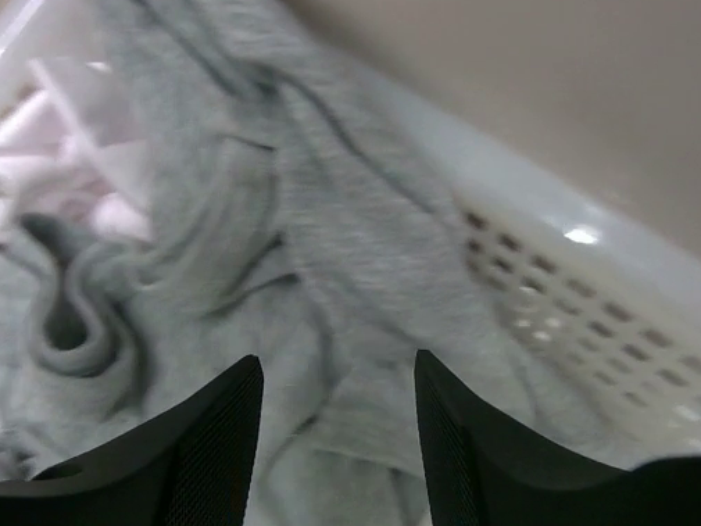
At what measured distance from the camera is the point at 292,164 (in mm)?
159

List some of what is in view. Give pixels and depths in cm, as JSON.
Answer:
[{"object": "pale pinkish-white garment", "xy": [54, 115], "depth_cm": 19.4}]

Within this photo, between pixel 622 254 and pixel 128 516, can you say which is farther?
pixel 622 254

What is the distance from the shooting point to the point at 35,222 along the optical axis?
0.184 metres

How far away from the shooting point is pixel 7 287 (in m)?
0.182

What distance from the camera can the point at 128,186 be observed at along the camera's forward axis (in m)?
0.181

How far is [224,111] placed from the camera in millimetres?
163

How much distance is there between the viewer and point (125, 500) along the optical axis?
6.3 centimetres

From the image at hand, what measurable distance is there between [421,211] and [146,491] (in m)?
0.101

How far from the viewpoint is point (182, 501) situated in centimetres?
8.2

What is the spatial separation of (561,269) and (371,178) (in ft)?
0.184

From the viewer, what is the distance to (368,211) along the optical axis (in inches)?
6.08

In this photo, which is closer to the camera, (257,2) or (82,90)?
(257,2)

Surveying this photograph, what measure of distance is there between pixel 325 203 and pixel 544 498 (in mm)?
121

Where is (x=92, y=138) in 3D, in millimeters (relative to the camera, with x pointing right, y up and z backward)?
(-89, 43, -191)

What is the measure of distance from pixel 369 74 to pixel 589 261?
0.076 metres

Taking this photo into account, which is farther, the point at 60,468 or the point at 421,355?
the point at 421,355

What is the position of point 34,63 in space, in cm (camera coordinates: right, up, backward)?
(-10.9, 6.9, -19.1)
